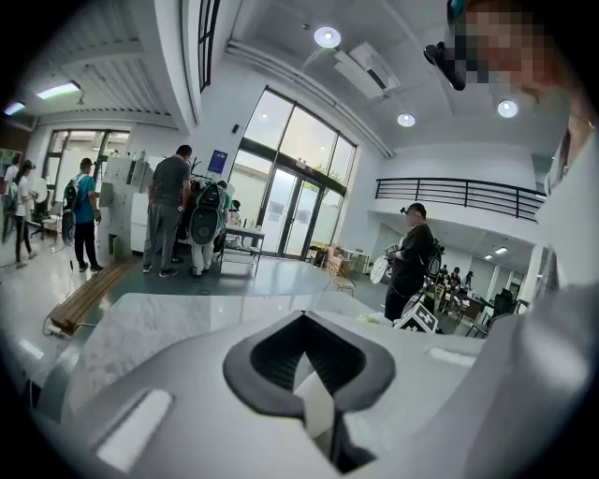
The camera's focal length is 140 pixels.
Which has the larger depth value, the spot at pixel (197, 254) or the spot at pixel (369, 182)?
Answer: spot at pixel (369, 182)
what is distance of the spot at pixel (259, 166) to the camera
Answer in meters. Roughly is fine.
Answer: 3.1
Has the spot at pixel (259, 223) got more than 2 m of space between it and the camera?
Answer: Yes.
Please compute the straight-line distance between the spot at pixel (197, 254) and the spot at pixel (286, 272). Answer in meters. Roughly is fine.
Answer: 1.8
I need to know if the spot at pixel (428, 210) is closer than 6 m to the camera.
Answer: Yes.
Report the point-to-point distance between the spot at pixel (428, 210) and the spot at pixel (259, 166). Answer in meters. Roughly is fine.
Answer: 4.8
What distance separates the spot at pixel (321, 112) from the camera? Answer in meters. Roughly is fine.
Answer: 3.2
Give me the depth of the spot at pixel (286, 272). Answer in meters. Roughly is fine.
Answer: 3.0
